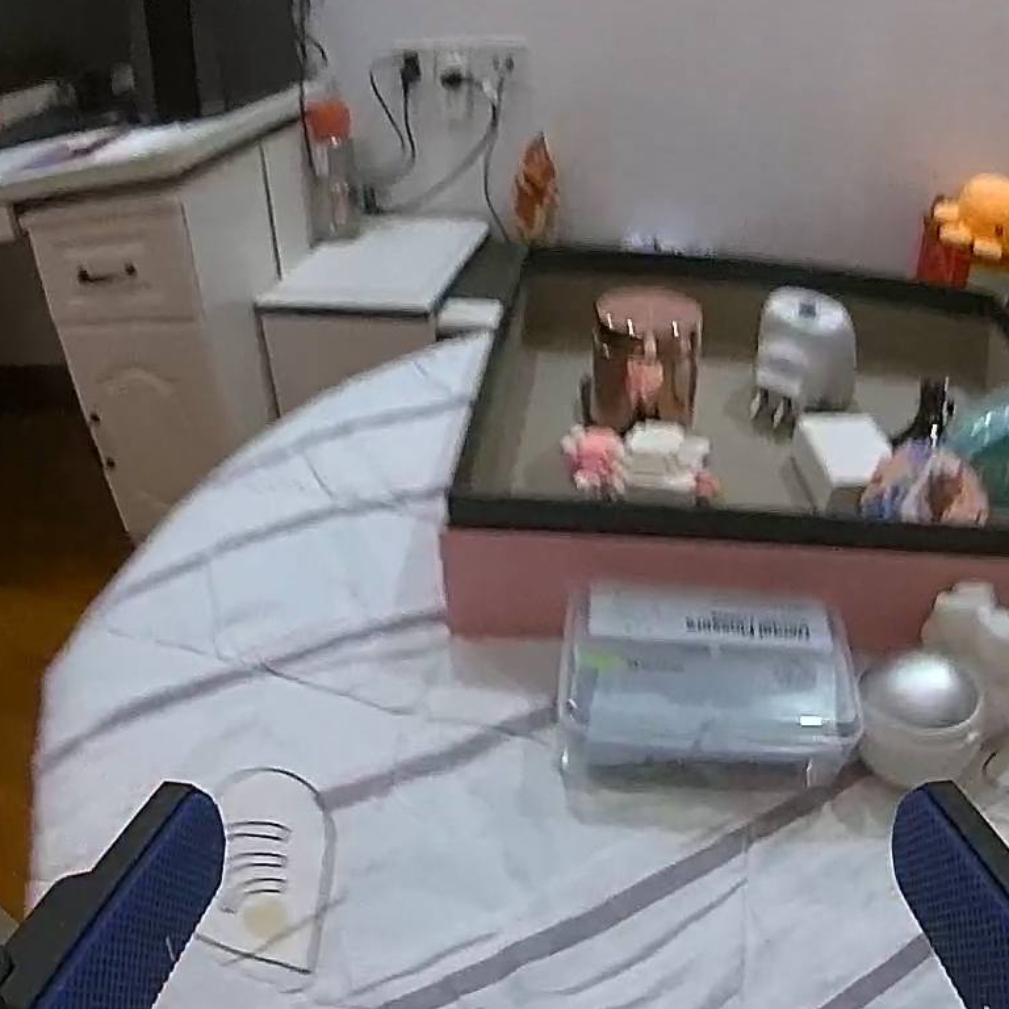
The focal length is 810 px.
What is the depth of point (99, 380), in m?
1.15
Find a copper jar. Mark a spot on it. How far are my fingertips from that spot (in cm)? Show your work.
Where the fingertips would meet: pixel (549, 765), depth ~ 13.1 cm
Copper jar: pixel (647, 333), depth ~ 31.6 cm
Forward = object depth - fingertip depth = 31.6 - 13.1 = 18.5 cm
Right of the fingertips ~ 3.9 cm
Down from the fingertips ~ -12.4 cm
Total distance = sqrt(forward**2 + right**2 + down**2) = sqrt(18.5**2 + 3.9**2 + (-12.4)**2) = 22.6 cm
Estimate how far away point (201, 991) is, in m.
0.18
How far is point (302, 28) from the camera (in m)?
1.22
